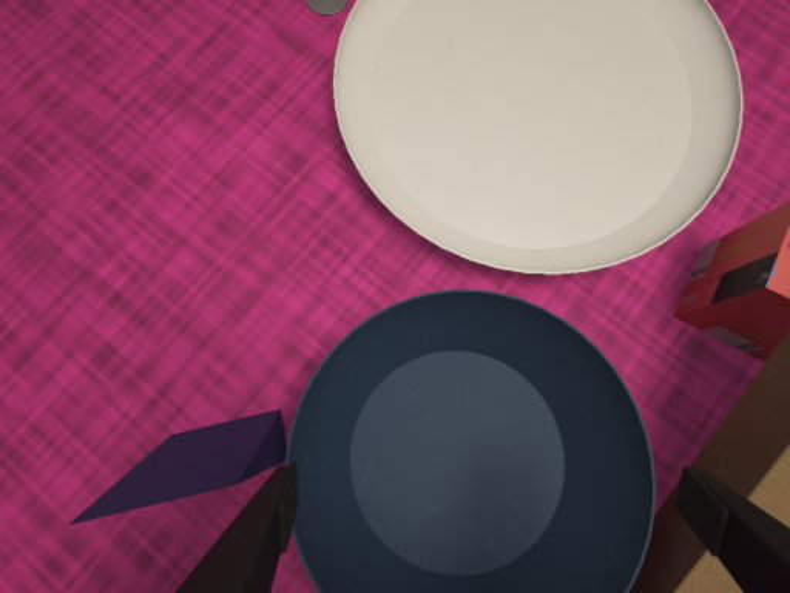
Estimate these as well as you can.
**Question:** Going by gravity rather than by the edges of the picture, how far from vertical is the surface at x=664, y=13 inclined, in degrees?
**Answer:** 63

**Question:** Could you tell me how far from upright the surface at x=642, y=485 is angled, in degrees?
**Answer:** 18

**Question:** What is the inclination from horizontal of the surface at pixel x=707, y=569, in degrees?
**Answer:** 25

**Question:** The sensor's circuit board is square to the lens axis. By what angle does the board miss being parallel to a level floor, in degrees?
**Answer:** 13

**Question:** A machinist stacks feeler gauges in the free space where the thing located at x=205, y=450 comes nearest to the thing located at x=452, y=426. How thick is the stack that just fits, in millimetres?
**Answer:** 8

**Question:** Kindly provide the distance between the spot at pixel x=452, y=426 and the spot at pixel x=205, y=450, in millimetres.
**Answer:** 107

